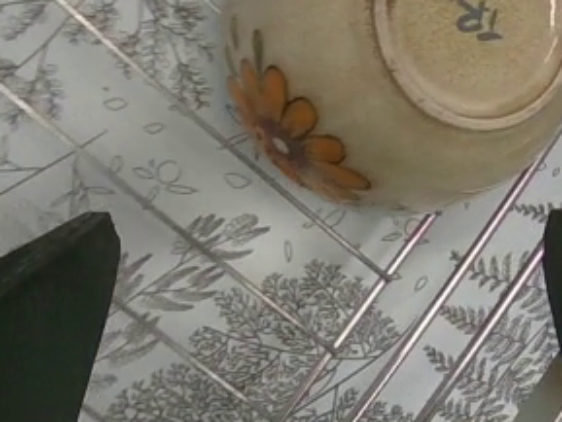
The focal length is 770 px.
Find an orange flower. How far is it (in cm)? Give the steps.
Pixel: (281, 123)
Edges: (239, 73), (353, 201)
Span in the image = sqrt((353 - 239)**2 + (201 - 73)**2) = 171 px
Real span ~ 4.8 cm
Depth = focal length * real span / span in the image = 770 * 4.8 / 171 = 21.6 cm
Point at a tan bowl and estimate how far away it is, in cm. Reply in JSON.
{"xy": [405, 16], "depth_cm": 19.2}
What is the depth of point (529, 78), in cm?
20.2
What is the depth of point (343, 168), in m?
0.20
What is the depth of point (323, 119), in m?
0.20
